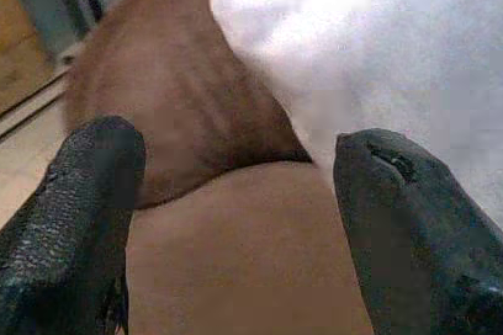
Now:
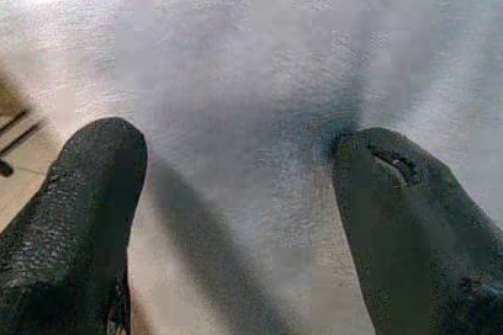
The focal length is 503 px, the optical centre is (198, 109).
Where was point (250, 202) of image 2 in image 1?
hidden
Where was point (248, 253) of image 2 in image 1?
hidden
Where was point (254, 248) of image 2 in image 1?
hidden
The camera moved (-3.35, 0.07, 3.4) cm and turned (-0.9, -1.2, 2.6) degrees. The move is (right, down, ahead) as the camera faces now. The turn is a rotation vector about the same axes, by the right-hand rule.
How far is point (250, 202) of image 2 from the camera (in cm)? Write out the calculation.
Same point in image 1: hidden, so can't triangulate
Depth ≈ 11.3 cm
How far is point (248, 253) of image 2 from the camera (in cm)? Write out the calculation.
Same point in image 1: hidden, so can't triangulate
Depth ≈ 11.3 cm
